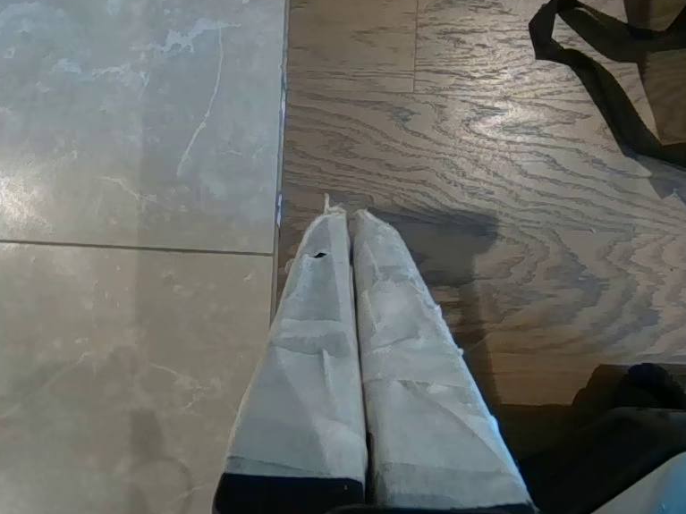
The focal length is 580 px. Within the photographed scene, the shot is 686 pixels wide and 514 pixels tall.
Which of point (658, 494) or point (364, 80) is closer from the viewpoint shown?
point (658, 494)

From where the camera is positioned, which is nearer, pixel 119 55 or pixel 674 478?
pixel 674 478

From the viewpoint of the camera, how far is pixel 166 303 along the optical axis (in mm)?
553

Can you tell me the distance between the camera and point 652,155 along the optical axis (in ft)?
1.881

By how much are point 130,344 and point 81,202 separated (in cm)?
14.9

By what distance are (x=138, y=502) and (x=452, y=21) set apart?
56.8 cm

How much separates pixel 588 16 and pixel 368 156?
248 mm

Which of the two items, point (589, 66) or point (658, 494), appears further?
point (589, 66)

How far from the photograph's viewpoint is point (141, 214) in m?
0.550

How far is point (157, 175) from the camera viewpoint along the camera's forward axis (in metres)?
0.551

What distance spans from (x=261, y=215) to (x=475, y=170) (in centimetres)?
21.4

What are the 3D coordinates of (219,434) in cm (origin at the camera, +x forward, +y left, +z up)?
(55.7, 12.1, -17.8)

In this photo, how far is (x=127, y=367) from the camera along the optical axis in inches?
21.68

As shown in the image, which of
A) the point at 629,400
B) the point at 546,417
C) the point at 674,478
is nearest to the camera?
the point at 674,478

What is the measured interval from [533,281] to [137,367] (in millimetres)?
401

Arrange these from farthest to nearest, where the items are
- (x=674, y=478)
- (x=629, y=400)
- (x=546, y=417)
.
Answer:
(x=546, y=417), (x=629, y=400), (x=674, y=478)

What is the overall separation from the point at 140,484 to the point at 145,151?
1.091 feet

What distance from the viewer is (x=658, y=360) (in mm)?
584

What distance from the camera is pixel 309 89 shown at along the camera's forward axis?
0.559m

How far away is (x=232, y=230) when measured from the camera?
557 mm

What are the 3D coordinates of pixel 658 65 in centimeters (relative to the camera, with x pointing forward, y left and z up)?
(57.0, -30.4, 18.4)

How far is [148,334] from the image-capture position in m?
0.551

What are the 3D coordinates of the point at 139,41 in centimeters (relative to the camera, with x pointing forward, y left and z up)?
(54.7, 19.8, 21.2)
